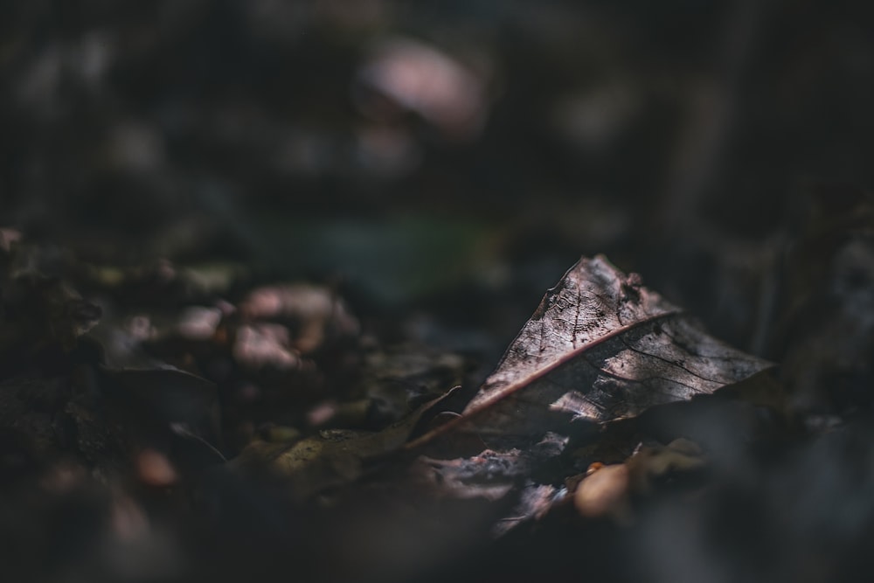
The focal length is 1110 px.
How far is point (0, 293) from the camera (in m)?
0.24
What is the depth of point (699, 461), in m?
0.20
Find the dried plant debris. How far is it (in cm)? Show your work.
Pixel: (601, 359)
Opposite edges: (423, 438), (766, 362)
Span in pixels = sqrt((766 - 423)**2 + (438 - 362)**2) = 351 px
Real span ~ 7.0 cm
Depth = focal length * real span / span in pixels = 1110 * 7.0 / 351 = 22.1 cm
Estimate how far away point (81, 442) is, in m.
0.21
